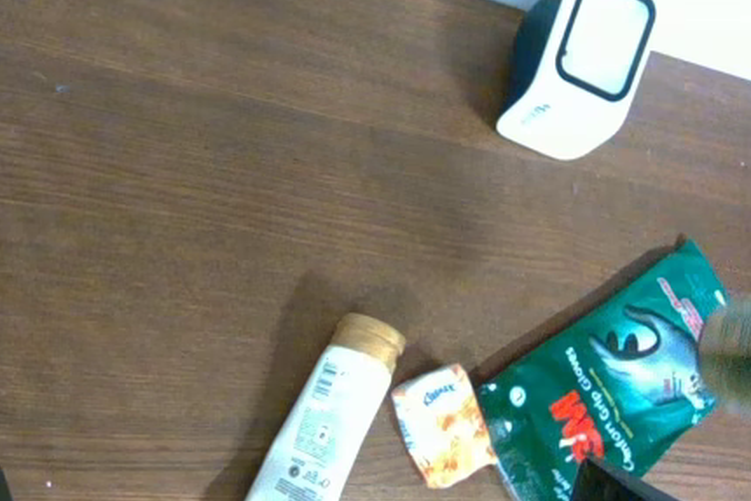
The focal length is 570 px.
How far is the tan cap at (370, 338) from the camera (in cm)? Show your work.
Physical size ≈ 4.6 cm
Opposite edges: (338, 323), (401, 353)
Apparent size = √((401 − 338)² + (353 − 323)²) = 70 px
Depth = focal length × physical size ÷ apparent size = 570 × 4.6 ÷ 70 = 37.5 cm
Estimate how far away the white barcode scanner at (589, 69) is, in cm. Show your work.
Physical size ≈ 10.6 cm
Opposite edges: (513, 44), (634, 85)
Apparent size = √((634 − 513)² + (85 − 44)²) = 128 px
Depth = focal length × physical size ÷ apparent size = 570 × 10.6 ÷ 128 = 47.2 cm
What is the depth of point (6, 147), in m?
0.36
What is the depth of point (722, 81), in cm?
59.5
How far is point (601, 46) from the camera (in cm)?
43.6
